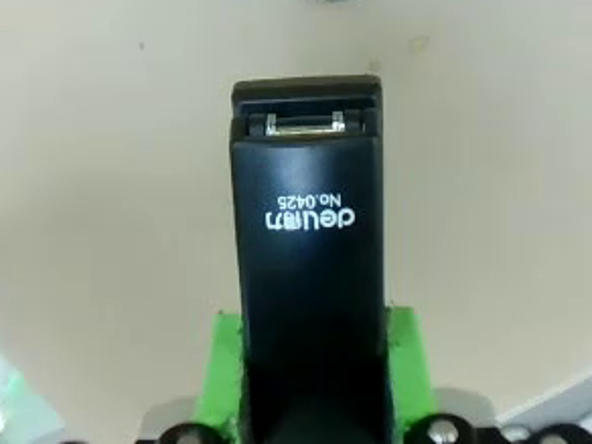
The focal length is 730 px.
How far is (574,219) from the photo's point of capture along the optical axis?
361 millimetres

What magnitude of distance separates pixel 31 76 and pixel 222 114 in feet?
0.309

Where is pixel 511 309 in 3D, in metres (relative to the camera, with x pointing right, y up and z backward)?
(0.117, -0.049, -0.385)

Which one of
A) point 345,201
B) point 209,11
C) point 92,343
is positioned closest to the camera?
point 345,201

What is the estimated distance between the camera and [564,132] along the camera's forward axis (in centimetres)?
33.9

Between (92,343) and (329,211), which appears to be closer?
(329,211)

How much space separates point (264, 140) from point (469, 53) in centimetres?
22.5

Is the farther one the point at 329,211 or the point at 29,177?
the point at 29,177

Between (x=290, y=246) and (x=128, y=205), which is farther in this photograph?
(x=128, y=205)

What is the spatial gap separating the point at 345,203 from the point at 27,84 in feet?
0.832

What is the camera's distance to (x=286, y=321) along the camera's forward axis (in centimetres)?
13.2

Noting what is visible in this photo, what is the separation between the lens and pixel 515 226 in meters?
0.362

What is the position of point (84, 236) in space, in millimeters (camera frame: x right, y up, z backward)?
(-109, -8, -366)

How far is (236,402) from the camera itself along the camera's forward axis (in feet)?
0.404

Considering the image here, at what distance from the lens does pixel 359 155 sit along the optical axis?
0.408 ft

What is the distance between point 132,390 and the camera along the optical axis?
41.1 centimetres

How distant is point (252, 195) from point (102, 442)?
35.5 cm

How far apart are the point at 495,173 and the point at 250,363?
9.61 inches

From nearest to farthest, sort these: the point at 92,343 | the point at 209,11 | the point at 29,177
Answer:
the point at 209,11 → the point at 29,177 → the point at 92,343

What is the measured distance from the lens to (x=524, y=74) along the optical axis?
1.071ft

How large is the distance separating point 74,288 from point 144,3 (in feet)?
0.522

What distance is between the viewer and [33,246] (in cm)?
36.9

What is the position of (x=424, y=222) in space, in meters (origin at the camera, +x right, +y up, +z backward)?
(0.064, 0.000, -0.361)
